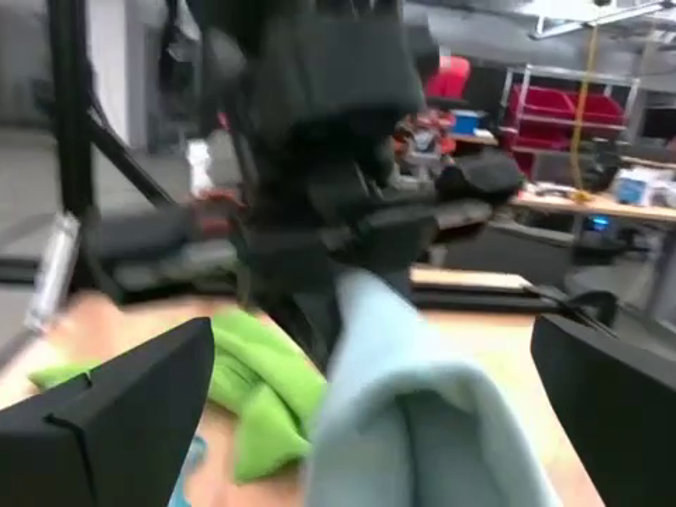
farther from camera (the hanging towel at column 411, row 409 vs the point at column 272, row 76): The point at column 272, row 76
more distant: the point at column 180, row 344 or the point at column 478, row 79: The point at column 478, row 79
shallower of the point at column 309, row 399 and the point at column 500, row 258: The point at column 309, row 399
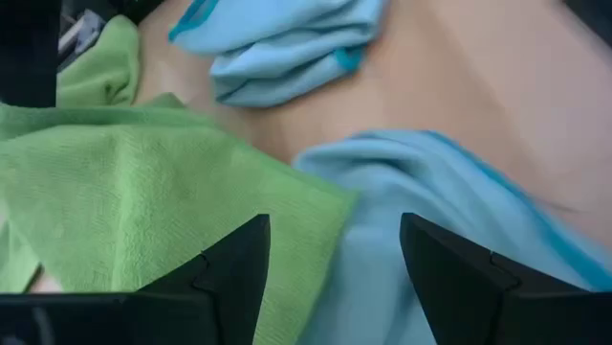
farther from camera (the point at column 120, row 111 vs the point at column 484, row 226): The point at column 120, row 111
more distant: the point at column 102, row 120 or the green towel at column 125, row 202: The point at column 102, row 120
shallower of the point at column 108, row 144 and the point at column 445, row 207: The point at column 445, row 207
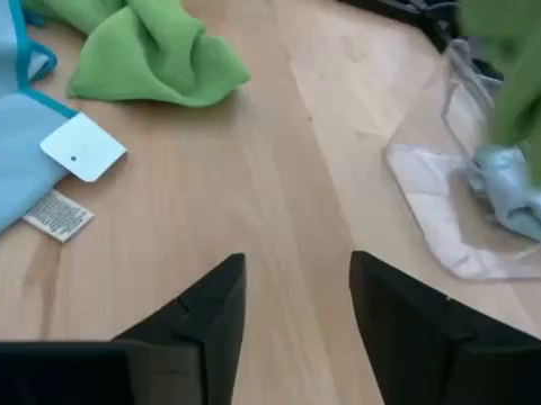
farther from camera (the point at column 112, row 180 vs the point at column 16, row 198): The point at column 112, row 180
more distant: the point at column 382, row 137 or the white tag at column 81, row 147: The point at column 382, row 137
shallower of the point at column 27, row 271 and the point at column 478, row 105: The point at column 27, row 271
